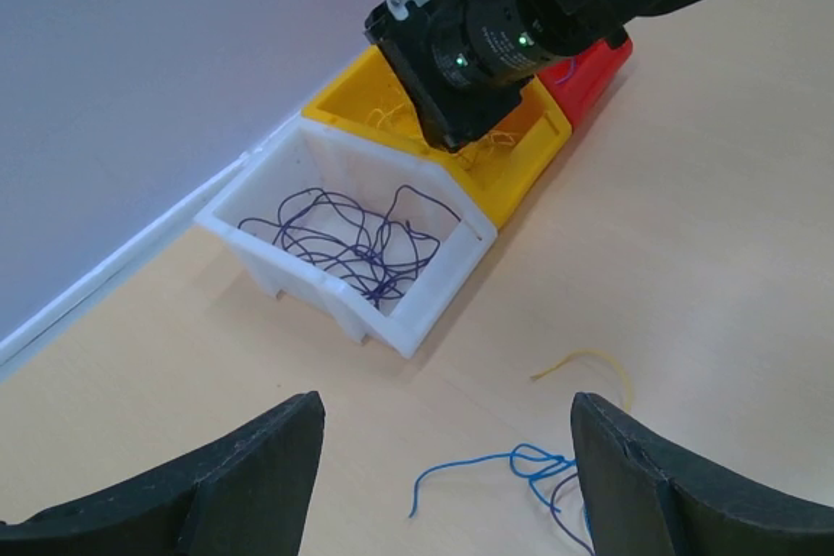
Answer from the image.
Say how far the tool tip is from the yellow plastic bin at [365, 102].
16 in

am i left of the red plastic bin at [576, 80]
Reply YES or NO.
YES

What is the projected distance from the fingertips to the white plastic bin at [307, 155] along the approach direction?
13 in

